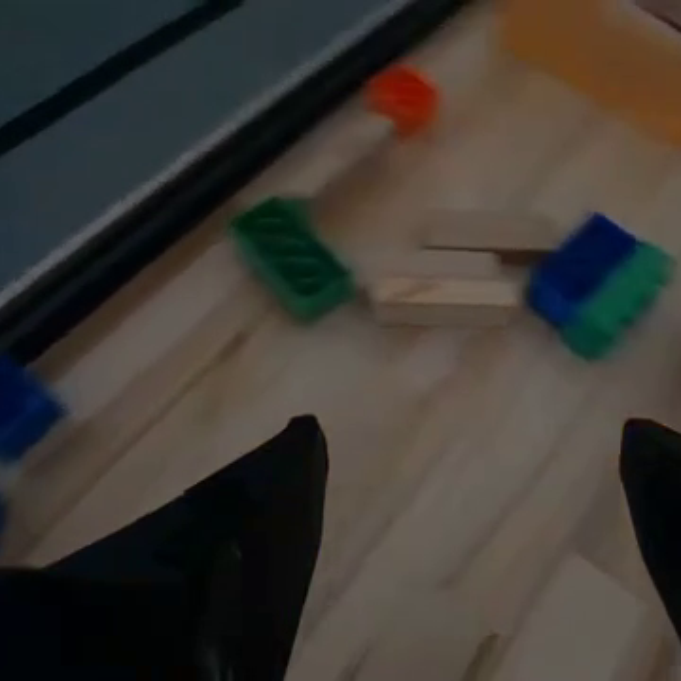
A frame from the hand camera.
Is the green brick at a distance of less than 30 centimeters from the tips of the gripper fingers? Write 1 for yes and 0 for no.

1

